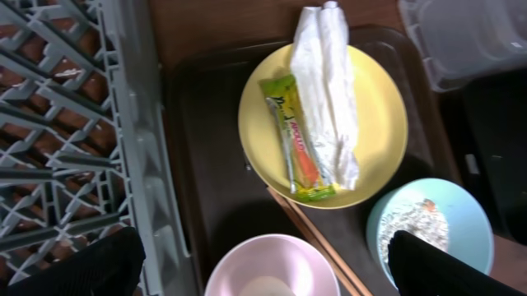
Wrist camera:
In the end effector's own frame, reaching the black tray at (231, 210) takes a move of 35 millimeters to the left, 112 millimeters down and 154 millimeters forward.
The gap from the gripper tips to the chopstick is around 238 millimeters.
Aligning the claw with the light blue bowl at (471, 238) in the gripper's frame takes 215 millimeters to the right and 134 millimeters down.
